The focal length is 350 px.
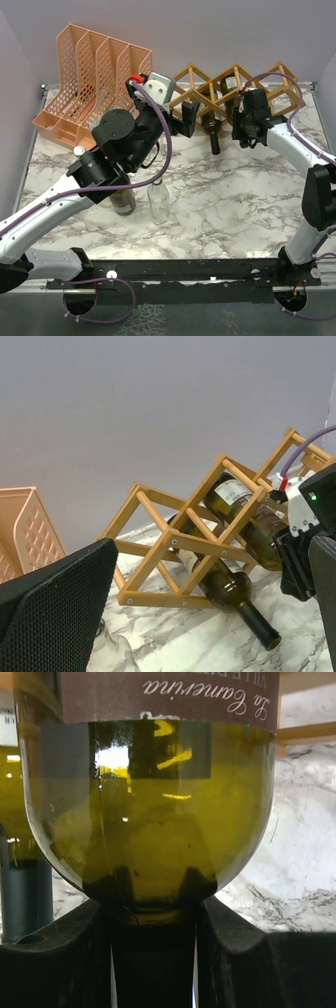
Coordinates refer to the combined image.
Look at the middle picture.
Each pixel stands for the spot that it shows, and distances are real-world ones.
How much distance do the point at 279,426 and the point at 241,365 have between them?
20.7 centimetres

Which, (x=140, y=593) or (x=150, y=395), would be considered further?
(x=150, y=395)

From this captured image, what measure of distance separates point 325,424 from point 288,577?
0.568 meters

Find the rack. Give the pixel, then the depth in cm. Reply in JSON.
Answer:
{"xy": [172, 540], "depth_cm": 45.5}

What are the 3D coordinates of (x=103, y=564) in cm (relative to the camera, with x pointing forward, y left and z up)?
(14.0, 2.4, -2.3)

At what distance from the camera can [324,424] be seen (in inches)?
34.28

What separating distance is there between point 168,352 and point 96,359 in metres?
0.120

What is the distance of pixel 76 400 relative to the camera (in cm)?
58.9

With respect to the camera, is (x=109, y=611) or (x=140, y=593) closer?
(x=140, y=593)

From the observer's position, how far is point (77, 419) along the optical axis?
607mm

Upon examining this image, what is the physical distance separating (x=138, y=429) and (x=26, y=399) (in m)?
0.188

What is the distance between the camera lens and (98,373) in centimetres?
57.8

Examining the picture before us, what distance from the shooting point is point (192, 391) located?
2.169 feet

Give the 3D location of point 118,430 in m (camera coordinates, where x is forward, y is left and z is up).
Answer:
(0.649, 0.085, 0.131)

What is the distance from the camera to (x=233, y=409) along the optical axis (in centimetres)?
72.3

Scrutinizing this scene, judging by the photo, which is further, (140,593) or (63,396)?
(63,396)

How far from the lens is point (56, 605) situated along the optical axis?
10.4 cm

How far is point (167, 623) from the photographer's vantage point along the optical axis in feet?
2.033
